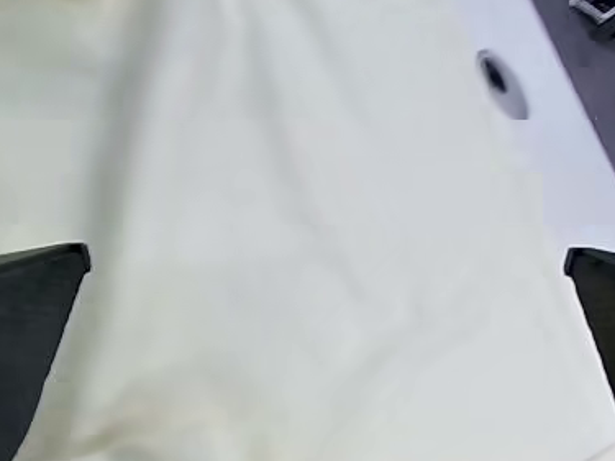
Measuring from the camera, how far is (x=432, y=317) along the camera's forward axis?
0.203 metres

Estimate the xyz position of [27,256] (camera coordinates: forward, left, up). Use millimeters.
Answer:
(84, 46, -4)

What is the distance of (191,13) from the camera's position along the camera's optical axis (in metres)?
0.189

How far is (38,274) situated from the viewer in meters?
0.085

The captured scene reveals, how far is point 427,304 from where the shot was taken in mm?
205

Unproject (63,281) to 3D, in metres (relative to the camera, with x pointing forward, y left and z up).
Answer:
(0.092, 0.044, -0.009)

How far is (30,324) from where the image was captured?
83 mm

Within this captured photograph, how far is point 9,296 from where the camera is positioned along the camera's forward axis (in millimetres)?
77

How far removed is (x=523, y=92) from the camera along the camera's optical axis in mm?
366

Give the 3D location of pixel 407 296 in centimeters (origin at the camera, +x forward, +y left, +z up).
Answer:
(20.1, -4.1, -2.7)

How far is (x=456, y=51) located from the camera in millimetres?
322

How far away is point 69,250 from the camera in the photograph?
0.095m
